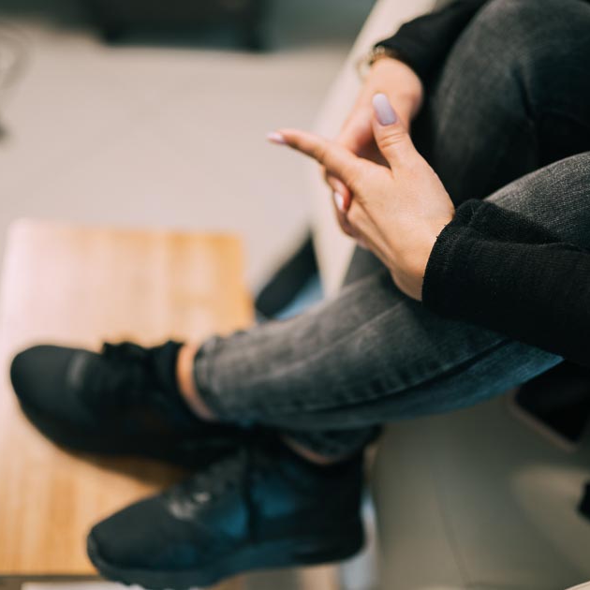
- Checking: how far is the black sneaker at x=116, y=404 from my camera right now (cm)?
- around 87.0 cm
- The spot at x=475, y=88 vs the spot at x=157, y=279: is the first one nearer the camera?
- yes
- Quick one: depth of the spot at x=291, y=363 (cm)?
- around 78.5 cm
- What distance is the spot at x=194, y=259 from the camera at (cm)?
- around 108.1 cm
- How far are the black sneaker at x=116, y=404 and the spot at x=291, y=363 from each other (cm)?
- around 20.5 cm
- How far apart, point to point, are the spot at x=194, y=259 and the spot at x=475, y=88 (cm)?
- around 44.7 cm
